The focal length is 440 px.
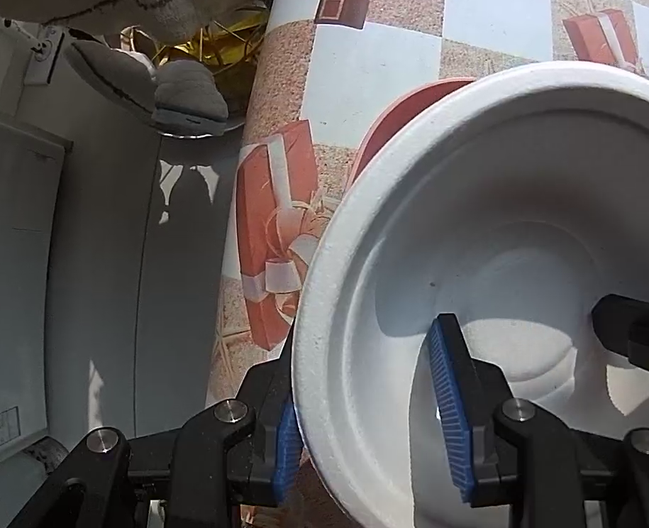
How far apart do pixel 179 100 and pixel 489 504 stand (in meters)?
0.487

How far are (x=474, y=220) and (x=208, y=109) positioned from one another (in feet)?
1.389

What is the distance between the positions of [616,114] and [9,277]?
2.646 ft

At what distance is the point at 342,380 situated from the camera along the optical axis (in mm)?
91

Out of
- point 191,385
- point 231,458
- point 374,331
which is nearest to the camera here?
point 231,458

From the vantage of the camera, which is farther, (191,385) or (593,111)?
(191,385)

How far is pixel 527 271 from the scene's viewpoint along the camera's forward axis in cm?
12.2

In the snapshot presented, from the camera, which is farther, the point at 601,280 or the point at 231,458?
the point at 601,280

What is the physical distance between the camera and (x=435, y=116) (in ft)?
0.254

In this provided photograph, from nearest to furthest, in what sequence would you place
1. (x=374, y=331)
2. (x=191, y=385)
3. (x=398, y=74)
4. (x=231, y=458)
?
(x=231, y=458) < (x=374, y=331) < (x=398, y=74) < (x=191, y=385)

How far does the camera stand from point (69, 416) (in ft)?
2.491

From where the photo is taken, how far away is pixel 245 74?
622 mm

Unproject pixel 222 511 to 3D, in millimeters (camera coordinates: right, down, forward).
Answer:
(-17, 38, 59)

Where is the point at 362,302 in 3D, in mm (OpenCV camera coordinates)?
(8, 8, 95)

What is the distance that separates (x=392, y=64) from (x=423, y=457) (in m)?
0.167

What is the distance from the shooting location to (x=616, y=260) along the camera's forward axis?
0.115 m

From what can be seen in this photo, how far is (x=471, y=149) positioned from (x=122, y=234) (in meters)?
0.772

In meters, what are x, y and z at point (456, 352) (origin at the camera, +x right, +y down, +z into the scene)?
(0.031, 0.022, 0.101)

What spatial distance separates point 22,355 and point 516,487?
0.846m

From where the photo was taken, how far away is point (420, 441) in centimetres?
11.6

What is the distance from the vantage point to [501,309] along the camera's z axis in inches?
4.84

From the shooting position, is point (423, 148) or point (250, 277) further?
point (250, 277)

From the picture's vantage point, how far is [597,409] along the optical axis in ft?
0.386
